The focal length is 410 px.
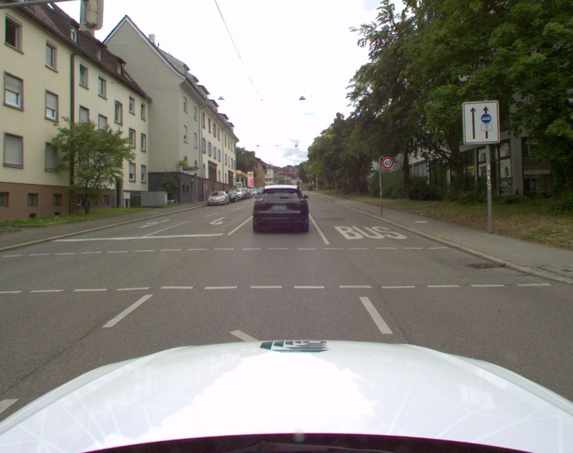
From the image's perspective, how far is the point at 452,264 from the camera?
27.5ft

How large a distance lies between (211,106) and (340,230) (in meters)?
46.3

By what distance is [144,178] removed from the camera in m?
37.9

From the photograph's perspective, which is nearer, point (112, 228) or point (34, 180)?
point (112, 228)

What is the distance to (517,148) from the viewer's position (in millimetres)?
22098

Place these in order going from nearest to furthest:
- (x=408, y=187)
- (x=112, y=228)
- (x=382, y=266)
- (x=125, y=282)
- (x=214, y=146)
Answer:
(x=125, y=282)
(x=382, y=266)
(x=112, y=228)
(x=408, y=187)
(x=214, y=146)

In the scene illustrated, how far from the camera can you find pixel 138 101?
36027 millimetres

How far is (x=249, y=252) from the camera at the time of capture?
10.1 m

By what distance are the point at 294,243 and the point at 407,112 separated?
12366 millimetres

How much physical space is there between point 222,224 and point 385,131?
44.4 ft

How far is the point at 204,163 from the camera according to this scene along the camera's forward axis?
49601 millimetres

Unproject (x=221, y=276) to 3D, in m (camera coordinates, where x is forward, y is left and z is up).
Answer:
(7.36, 1.16, -0.85)

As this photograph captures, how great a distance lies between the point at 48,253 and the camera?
1120 cm

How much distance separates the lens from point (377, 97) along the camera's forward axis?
77.2ft

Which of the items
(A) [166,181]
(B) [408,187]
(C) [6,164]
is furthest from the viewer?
(A) [166,181]

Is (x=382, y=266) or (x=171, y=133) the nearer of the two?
(x=382, y=266)

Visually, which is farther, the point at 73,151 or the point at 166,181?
the point at 166,181

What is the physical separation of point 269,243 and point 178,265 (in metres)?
3.50

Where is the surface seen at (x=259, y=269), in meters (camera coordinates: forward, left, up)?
(8.09, 0.53, -0.80)

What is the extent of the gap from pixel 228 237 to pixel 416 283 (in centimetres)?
759

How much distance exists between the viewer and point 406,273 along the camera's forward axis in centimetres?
744

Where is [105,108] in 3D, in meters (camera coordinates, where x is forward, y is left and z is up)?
(29.59, 13.48, 8.68)

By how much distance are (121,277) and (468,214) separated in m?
13.4
